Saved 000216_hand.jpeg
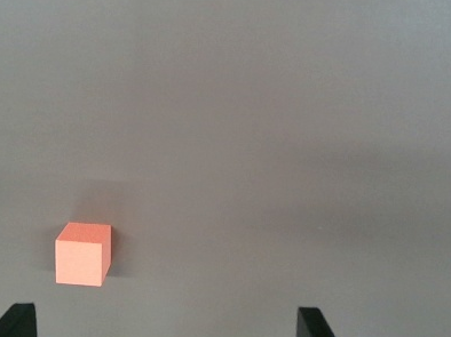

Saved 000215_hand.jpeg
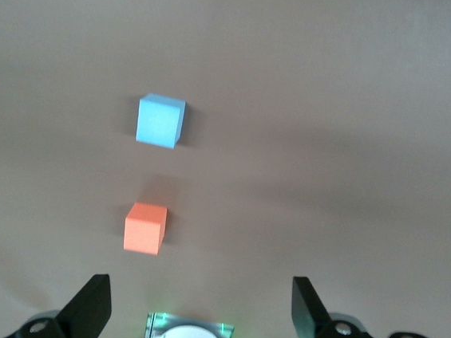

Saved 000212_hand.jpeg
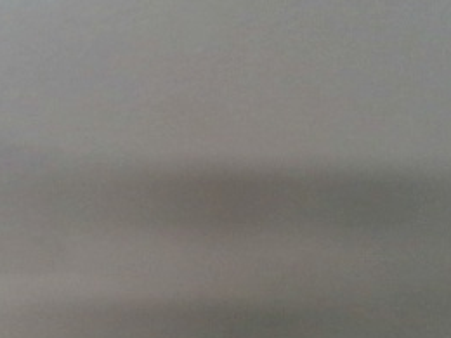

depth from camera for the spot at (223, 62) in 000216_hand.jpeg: ~0.559 meters
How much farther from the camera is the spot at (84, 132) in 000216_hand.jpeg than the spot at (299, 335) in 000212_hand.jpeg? 0.211 meters
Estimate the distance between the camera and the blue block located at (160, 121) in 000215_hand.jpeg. ~0.456 meters
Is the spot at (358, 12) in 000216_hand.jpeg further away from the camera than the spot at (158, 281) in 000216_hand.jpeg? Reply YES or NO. NO
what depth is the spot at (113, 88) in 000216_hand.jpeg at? ~0.561 meters
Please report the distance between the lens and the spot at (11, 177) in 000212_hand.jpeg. ~0.327 meters
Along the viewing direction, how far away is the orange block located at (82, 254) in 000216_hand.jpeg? ~0.563 meters
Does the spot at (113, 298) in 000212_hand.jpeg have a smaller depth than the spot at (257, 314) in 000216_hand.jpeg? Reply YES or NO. YES
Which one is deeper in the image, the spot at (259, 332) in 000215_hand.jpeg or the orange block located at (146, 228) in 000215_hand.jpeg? the spot at (259, 332) in 000215_hand.jpeg
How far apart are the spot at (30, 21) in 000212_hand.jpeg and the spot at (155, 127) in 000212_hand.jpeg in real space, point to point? ~0.080 meters
